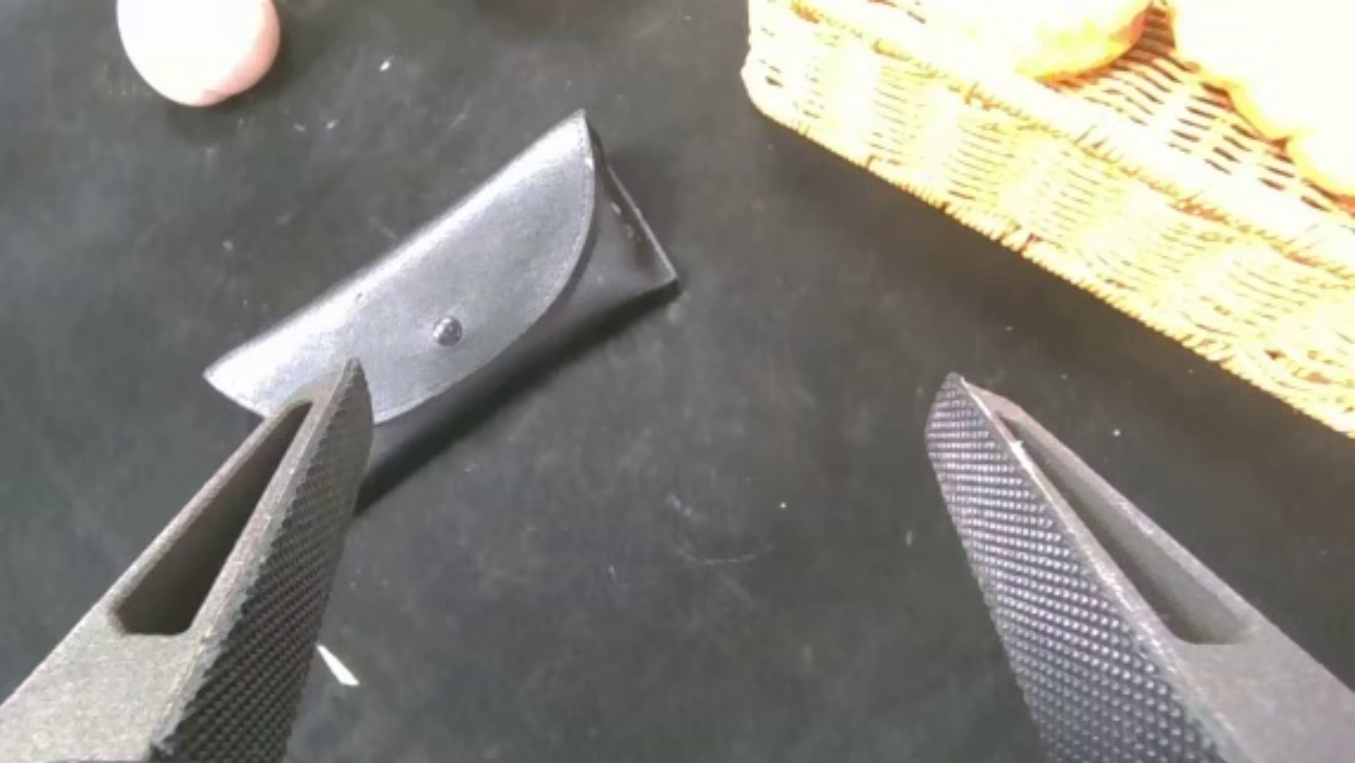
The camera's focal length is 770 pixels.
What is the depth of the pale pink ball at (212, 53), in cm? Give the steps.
True size ≈ 6.6 cm
Edges: (129, 53), (275, 53)
Size in the image = 275 - 129 = 146 px
Distance = focal length × true size / size in the image = 770 × 6.6 / 146 = 34.8 cm
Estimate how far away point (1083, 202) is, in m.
0.227
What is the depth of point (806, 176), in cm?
29.0
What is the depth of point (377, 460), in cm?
29.4
